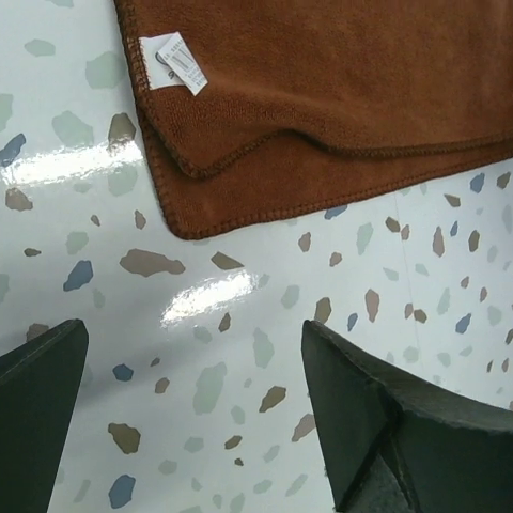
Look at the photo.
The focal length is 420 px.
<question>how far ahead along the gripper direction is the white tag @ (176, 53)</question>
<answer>10.4 centimetres</answer>
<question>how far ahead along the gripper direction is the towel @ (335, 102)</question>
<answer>13.8 centimetres</answer>
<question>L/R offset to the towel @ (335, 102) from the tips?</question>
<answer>Right 7.6 centimetres</answer>
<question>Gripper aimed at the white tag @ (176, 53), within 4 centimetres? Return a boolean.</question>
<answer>False</answer>
